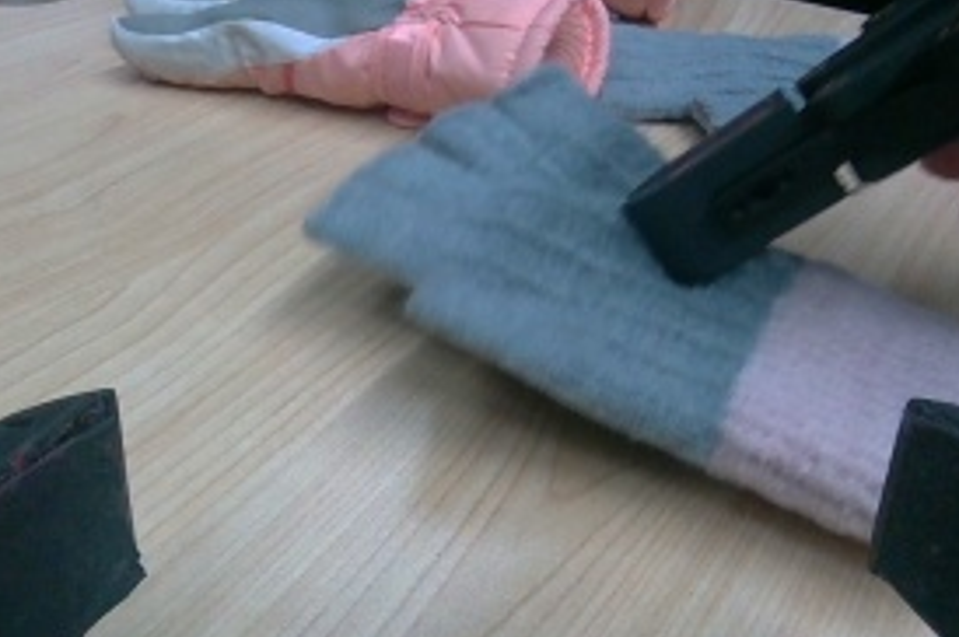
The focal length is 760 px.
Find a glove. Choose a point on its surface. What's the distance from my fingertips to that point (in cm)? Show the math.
Where the fingertips would meet: at (499, 439), depth ~ 11.2 cm
Glove: at (411, 43), depth ~ 25.2 cm
Forward = object depth - fingertip depth = 25.2 - 11.2 = 14.0 cm
Right of the fingertips ~ -1.6 cm
Down from the fingertips ~ -12.4 cm
Distance = sqrt(forward**2 + right**2 + down**2) = sqrt(14.0**2 + (-1.6)**2 + (-12.4)**2) = 18.8 cm
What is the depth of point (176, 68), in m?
0.292
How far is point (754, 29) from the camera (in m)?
0.363
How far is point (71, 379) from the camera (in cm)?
17.9
